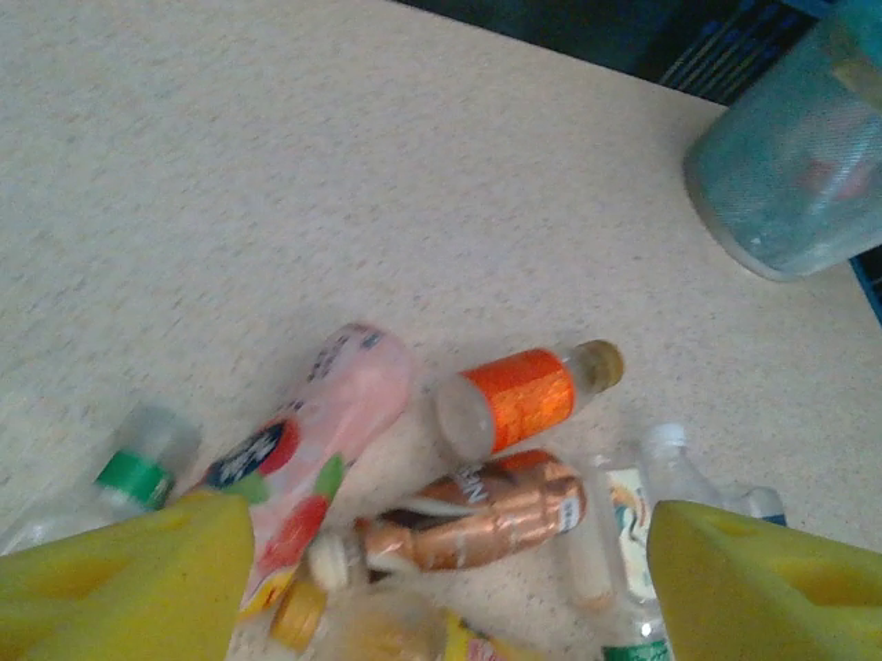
[request] Which is farther from the robot gripper's fingertips: the orange label near <521, 400>, or the pink plastic bottle near <338, 420>?
[reply] The orange label
[request] gripper needs to line up with the copper-labelled bottle near <483, 512> — move left or right?
[reply] Right
[request] With respect to the picture, does the orange label near <521, 400> head down or up to reach the copper-labelled bottle near <483, 512>?
[reply] Down
[request] Would 0.3 m of travel straight ahead put the fingertips further forward than the copper-labelled bottle near <483, 512>?
[reply] Yes
